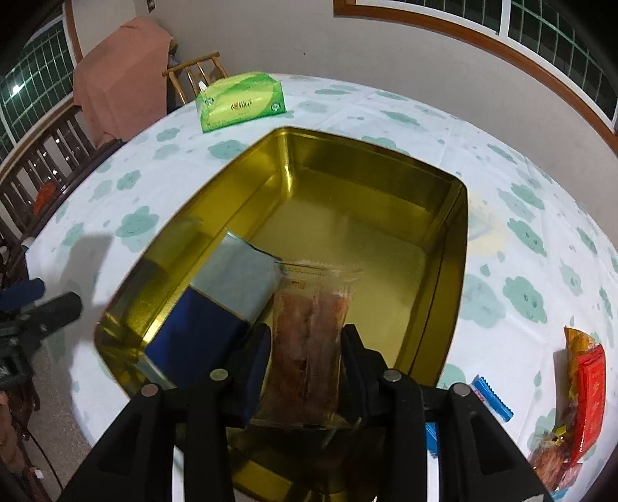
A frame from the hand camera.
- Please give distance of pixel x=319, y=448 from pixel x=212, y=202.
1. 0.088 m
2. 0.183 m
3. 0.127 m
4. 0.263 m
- 2
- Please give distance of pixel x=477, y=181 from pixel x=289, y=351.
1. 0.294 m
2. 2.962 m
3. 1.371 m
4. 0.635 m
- 1
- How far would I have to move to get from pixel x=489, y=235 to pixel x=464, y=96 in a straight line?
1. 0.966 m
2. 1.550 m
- 1
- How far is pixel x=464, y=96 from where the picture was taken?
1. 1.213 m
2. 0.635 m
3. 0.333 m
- 2
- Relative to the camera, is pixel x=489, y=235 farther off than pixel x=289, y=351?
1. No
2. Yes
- 2
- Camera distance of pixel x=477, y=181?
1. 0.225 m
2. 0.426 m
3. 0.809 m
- 1
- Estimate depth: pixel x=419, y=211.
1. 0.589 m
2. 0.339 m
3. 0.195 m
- 3
